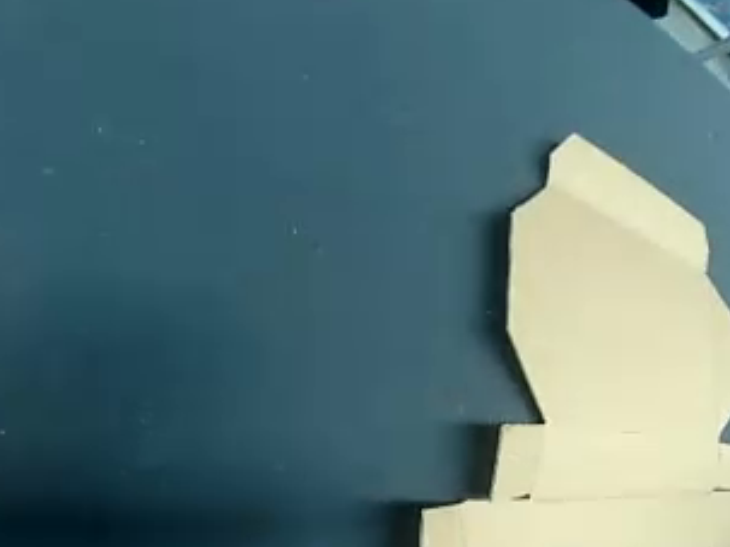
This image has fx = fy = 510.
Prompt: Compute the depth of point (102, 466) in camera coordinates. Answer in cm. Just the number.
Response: 16.0

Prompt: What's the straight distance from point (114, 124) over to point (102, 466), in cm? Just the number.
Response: 14.1

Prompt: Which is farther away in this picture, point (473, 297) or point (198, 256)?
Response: point (473, 297)

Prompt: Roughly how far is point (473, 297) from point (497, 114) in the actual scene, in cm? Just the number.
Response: 12.1

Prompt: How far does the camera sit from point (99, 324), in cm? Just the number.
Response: 17.6

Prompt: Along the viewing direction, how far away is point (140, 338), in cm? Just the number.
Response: 18.0

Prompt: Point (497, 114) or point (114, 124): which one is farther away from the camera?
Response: point (497, 114)

